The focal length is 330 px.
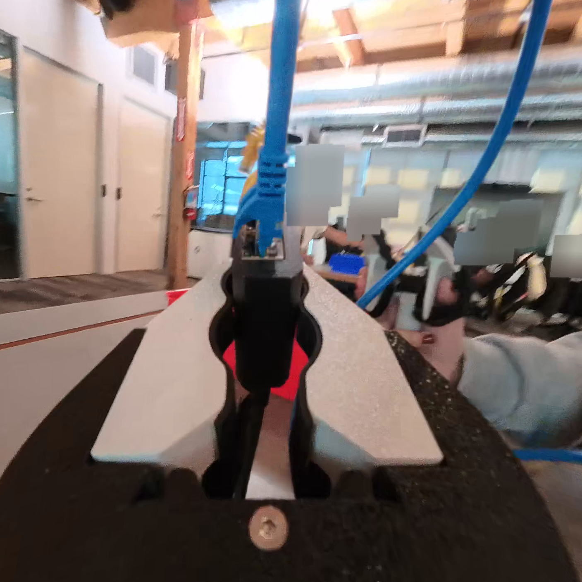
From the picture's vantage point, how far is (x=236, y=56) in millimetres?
4817

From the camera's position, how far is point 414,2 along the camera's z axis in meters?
3.785

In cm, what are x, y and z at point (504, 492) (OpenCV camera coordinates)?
(3.7, 3.5, 6.1)

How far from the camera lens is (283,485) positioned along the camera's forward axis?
0.289 meters

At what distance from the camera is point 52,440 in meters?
0.061

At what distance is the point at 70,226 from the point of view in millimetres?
3949

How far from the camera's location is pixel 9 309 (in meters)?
2.529

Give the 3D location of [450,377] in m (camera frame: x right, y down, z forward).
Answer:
(0.153, 0.086, 0.341)

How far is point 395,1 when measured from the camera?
380.1 centimetres

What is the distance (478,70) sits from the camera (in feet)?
13.362

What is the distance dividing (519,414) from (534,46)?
34.7cm

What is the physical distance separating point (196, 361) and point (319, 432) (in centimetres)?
3.4

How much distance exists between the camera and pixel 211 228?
16.098 ft

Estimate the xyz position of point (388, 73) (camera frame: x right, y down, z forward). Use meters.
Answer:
(1.187, -2.741, 4.416)
